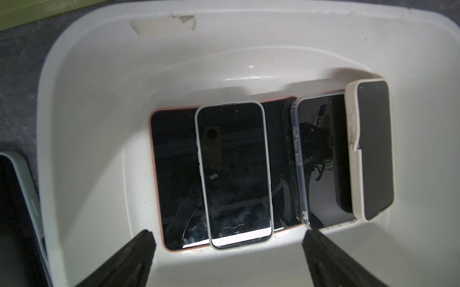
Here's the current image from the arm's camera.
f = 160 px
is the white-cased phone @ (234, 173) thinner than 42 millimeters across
no
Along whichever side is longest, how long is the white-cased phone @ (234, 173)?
144 millimeters
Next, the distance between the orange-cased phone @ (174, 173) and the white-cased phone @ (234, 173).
63 millimeters
